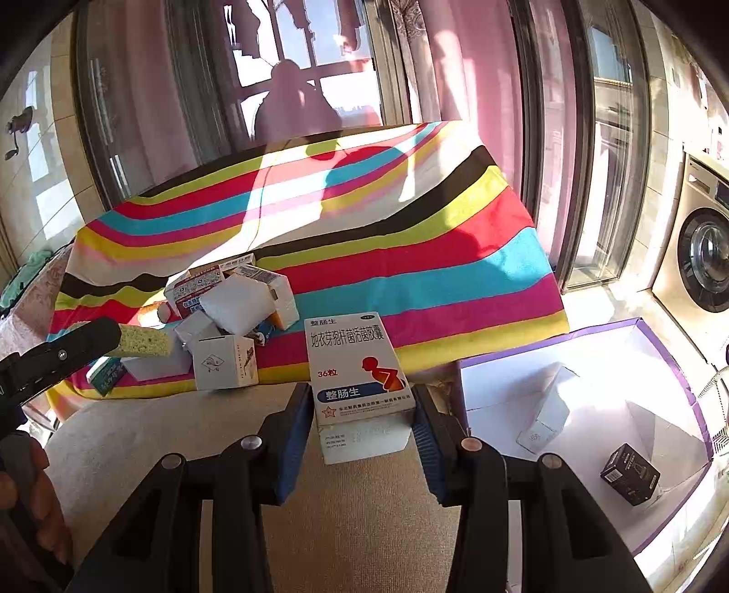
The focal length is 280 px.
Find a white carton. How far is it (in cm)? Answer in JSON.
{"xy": [363, 396], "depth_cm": 10.8}
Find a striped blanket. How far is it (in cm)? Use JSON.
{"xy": [403, 223], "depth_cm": 39.9}
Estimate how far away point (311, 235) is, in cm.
43.1
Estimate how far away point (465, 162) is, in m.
0.346
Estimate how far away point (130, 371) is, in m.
0.229
